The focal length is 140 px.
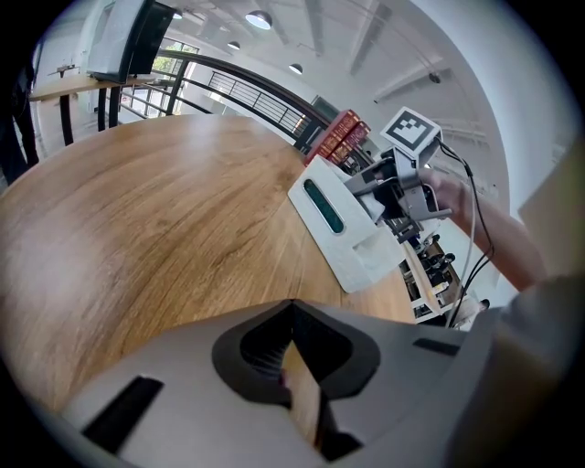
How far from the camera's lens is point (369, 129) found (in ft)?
1.294

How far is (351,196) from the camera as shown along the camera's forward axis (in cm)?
20.1

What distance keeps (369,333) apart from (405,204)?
0.211 metres

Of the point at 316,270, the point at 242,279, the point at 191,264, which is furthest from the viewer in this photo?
the point at 316,270

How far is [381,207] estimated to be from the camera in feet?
0.673

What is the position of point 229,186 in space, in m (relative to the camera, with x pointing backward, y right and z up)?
(-0.205, -0.101, 0.077)

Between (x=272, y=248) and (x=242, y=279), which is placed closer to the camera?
(x=242, y=279)

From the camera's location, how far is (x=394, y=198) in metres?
0.197

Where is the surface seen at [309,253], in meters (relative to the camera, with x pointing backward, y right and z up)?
(-0.226, 0.028, -0.033)

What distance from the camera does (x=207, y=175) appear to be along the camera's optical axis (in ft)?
0.612

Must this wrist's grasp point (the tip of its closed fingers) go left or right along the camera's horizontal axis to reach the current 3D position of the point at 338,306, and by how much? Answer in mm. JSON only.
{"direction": "right", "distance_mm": 64}

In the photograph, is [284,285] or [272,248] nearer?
[284,285]

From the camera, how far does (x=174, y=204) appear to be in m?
0.132

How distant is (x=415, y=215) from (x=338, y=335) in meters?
0.207

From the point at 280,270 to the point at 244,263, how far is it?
47 millimetres

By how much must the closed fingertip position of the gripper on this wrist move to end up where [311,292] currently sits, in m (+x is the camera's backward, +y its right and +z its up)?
(-0.071, 0.018, -0.027)

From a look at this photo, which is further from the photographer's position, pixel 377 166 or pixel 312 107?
pixel 312 107

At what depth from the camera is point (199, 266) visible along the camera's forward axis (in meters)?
0.118

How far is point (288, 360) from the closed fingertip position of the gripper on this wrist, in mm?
77

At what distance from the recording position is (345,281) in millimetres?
217

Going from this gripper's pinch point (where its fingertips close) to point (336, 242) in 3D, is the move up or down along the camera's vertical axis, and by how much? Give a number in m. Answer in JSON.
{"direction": "up", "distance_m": 0.038}

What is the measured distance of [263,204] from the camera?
229 mm

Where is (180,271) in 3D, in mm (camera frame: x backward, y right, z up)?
(-104, -102, -35)

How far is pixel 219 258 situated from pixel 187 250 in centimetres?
3.4

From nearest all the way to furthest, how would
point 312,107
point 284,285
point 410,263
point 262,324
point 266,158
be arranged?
point 262,324
point 284,285
point 266,158
point 312,107
point 410,263

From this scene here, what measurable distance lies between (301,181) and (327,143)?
12.51 inches

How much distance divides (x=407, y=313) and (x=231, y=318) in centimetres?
54.4
